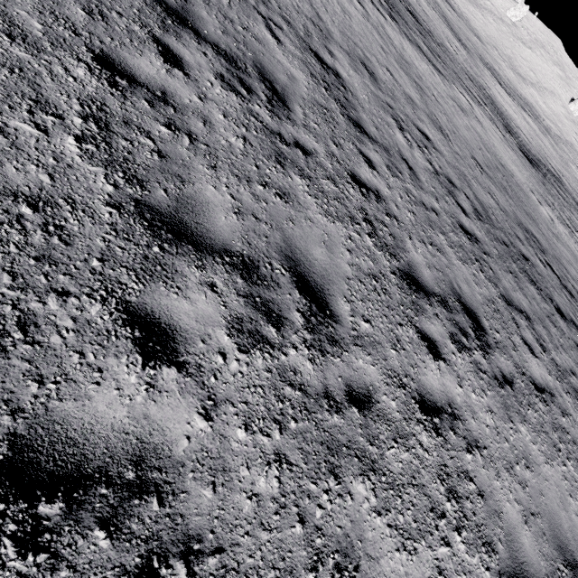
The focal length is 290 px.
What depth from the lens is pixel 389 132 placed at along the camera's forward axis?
7906 millimetres

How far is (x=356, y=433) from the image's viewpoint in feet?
10.3

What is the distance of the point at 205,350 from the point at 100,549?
4.53ft

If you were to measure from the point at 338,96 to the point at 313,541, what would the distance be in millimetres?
8212

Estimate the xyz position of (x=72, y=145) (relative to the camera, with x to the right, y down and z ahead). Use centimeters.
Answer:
(-202, -134, 271)

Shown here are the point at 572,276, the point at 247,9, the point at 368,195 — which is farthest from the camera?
the point at 572,276

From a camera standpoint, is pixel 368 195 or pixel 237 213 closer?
pixel 237 213

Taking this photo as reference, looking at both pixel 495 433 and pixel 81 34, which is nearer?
pixel 81 34

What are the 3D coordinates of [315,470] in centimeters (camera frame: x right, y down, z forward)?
(25, 170, 271)

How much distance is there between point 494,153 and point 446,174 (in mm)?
9896

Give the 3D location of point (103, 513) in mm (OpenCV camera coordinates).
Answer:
(-1158, 1400, 1803)

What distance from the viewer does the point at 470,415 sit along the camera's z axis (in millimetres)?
4434

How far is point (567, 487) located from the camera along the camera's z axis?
512 cm

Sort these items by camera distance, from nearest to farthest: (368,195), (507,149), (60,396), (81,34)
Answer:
1. (60,396)
2. (81,34)
3. (368,195)
4. (507,149)

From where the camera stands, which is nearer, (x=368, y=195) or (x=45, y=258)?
(x=45, y=258)

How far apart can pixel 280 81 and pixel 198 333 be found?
17.8 feet

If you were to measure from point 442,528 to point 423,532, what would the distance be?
34cm

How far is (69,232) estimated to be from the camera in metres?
2.37

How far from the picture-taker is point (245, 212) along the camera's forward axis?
11.9 feet

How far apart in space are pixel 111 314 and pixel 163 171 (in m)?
1.74

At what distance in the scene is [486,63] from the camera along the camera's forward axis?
39.8 meters

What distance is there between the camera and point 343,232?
4.64 meters

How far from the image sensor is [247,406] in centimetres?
260
